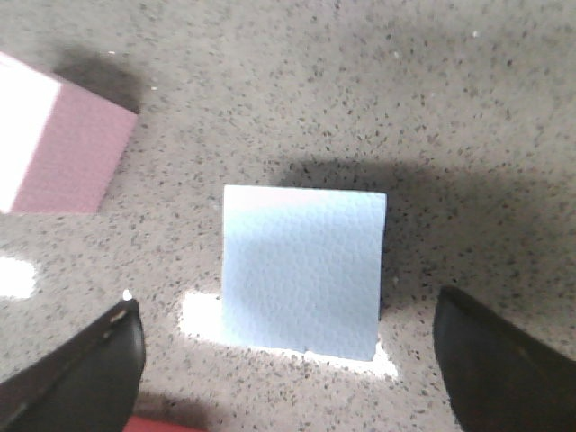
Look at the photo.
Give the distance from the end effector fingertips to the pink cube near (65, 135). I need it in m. ~0.142 m
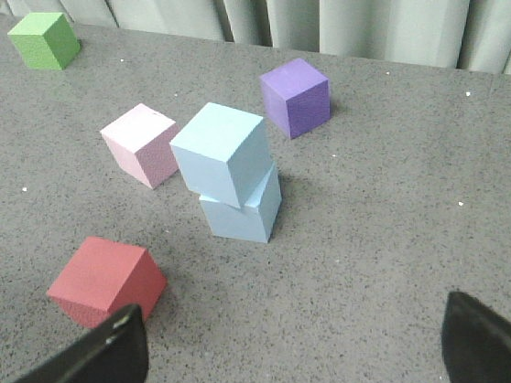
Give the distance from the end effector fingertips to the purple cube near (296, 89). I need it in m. ~0.432 m
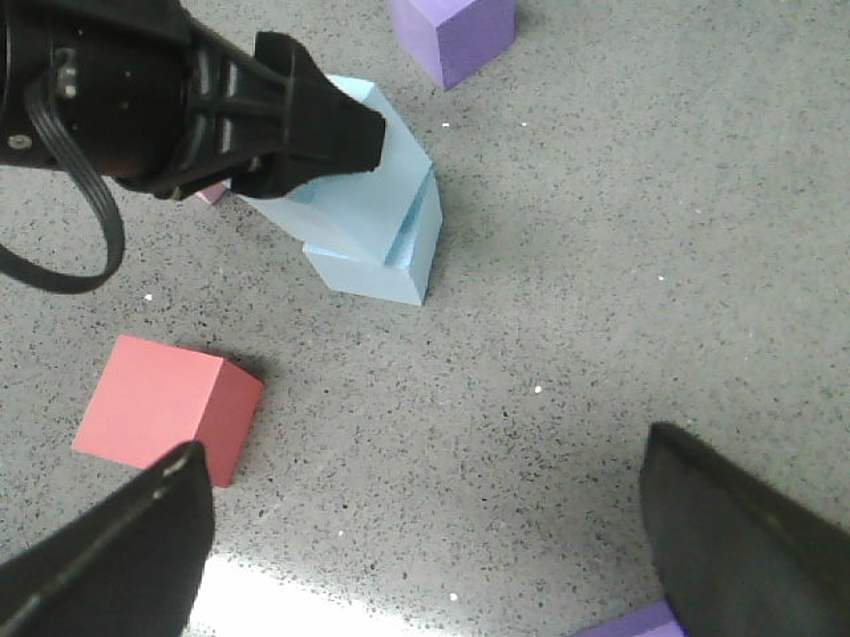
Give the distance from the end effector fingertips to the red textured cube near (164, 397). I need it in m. ~0.250 m
